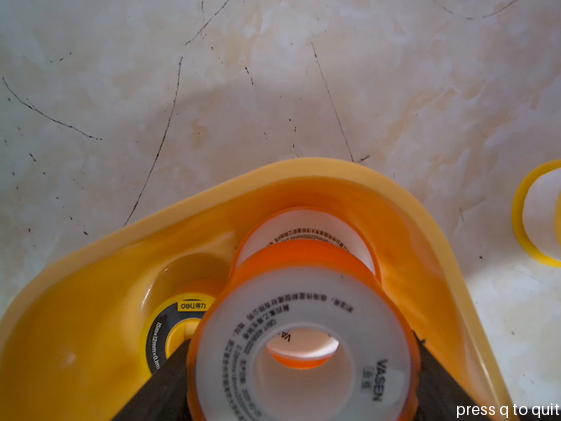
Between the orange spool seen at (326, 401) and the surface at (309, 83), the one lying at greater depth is the surface at (309, 83).
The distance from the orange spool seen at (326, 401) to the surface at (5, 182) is 19.1 cm.
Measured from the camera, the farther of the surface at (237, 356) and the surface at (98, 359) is the surface at (98, 359).
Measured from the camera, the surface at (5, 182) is 15.6 cm away.
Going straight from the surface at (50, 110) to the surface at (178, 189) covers 8.0 cm.
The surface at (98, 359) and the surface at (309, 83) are 15.4 cm apart.
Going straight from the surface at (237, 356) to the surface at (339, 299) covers 3.4 cm.
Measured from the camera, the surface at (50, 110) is 15.2 cm away.
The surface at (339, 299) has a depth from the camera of 7.8 cm.
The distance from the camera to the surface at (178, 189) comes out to 15.0 cm.
